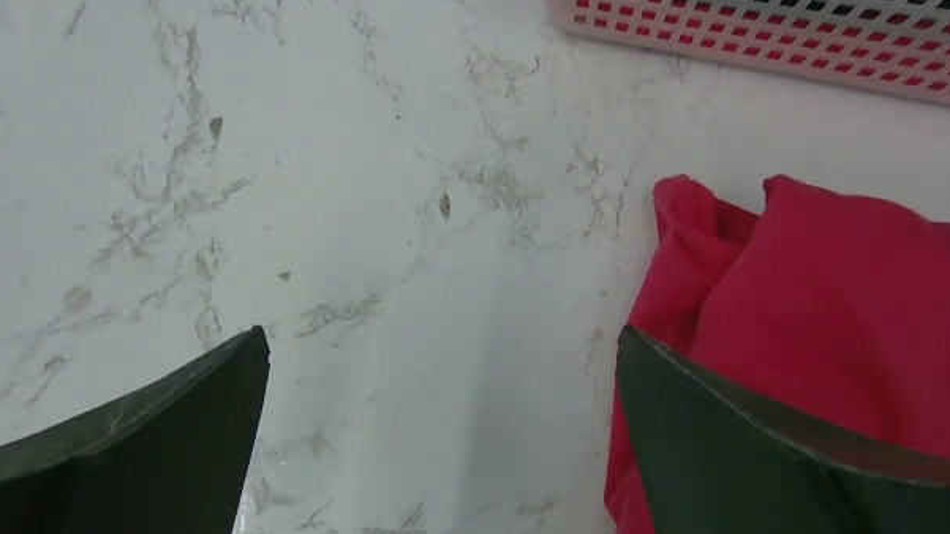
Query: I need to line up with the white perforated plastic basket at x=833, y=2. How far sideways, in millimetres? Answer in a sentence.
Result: Seen from the wrist camera, the white perforated plastic basket at x=833, y=2 is offset from the fingertips by 158 millimetres right.
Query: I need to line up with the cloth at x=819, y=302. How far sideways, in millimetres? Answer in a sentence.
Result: Seen from the wrist camera, the cloth at x=819, y=302 is offset from the fingertips by 130 millimetres right.
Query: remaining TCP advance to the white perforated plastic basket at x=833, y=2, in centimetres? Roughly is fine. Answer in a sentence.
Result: The fingertips would come level with the white perforated plastic basket at x=833, y=2 after a forward move of 16 centimetres.
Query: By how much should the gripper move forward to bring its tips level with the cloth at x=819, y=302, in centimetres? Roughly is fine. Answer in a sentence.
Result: Projected onto the approach axis, the distance from the fingertips to the cloth at x=819, y=302 comes to 4 centimetres.
